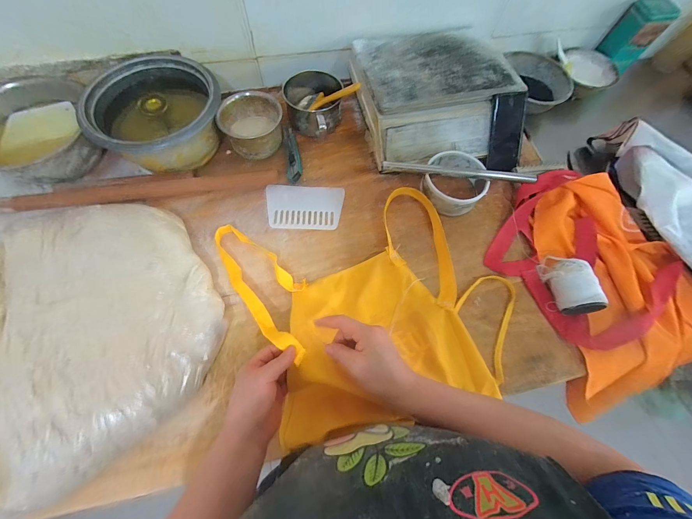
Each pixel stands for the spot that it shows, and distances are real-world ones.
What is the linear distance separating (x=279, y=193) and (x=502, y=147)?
1.633 feet

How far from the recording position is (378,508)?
224 millimetres

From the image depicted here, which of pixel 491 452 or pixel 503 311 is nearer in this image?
pixel 491 452

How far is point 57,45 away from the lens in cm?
58.6

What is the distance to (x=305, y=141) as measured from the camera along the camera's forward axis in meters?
0.691

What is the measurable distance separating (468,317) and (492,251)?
150 mm

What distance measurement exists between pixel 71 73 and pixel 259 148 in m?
0.428

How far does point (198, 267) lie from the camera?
516 millimetres

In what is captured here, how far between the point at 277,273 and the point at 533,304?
0.495 meters

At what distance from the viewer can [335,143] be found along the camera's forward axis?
0.689m

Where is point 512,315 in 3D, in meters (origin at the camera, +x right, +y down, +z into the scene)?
(0.320, 0.106, 0.563)

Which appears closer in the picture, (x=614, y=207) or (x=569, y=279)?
(x=569, y=279)

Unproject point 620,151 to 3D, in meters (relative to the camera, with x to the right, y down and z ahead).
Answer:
(0.612, -0.240, 0.656)

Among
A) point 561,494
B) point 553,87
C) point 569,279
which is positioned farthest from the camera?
point 553,87

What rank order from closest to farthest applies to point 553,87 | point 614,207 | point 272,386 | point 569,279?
point 272,386 → point 569,279 → point 614,207 → point 553,87

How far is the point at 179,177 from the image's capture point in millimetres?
637

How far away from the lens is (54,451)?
38.1cm

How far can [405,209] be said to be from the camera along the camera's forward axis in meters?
0.630

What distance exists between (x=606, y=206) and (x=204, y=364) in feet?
2.700

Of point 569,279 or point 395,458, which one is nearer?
point 395,458

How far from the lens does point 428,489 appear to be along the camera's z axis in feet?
0.757

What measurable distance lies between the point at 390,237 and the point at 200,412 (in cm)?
45.3

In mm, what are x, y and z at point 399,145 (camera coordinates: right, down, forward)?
(114, -242, 626)
